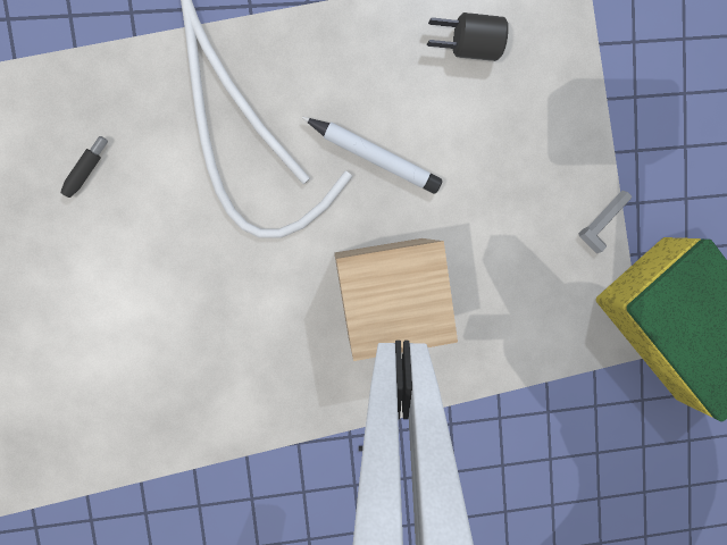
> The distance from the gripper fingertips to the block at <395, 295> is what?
10.4 cm
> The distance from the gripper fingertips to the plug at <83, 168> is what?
23.5 cm
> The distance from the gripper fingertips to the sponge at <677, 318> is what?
22.6 cm
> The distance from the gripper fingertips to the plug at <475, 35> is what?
21.5 cm
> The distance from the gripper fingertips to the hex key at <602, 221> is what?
22.4 cm
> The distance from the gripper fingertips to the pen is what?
17.0 cm
